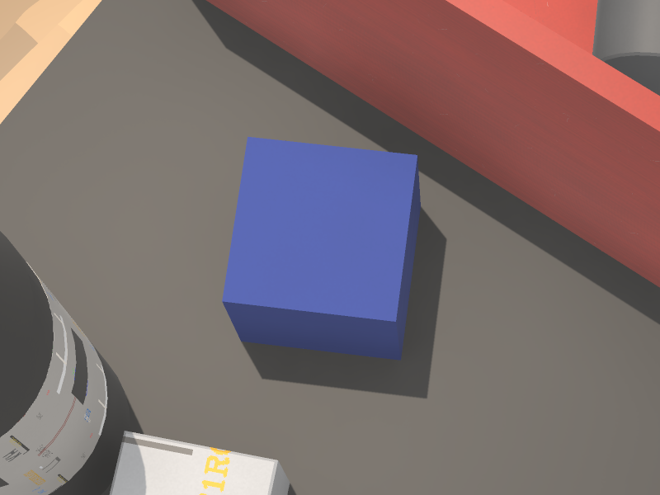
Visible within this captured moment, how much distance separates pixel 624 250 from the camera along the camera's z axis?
0.573 meters

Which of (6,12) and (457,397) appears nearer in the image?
(457,397)

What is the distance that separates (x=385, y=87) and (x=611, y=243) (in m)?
0.082

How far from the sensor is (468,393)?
578mm

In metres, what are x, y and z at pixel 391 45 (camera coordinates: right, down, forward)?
(0.017, -0.057, 0.542)

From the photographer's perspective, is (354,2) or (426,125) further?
(426,125)

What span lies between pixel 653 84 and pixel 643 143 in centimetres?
9.7

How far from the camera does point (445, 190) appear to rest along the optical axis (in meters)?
0.596

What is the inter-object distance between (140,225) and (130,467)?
92mm

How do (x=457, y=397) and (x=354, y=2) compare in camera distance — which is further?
(x=457, y=397)

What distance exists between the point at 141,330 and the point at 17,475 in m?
0.096

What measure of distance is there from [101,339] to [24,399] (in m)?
0.130

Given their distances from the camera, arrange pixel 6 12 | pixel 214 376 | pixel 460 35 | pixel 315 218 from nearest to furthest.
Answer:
1. pixel 460 35
2. pixel 315 218
3. pixel 214 376
4. pixel 6 12

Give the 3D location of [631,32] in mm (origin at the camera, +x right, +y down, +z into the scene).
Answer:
(88, -63, 560)

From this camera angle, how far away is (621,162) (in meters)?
0.508

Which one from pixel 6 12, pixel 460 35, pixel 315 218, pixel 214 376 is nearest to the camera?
pixel 460 35

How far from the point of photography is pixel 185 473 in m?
0.536

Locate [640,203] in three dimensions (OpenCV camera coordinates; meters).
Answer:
(0.085, -0.012, 0.527)

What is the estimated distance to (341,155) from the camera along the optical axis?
1.803 ft

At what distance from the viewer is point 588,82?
476 millimetres

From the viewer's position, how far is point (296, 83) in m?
0.609

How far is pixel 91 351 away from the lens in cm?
53.1
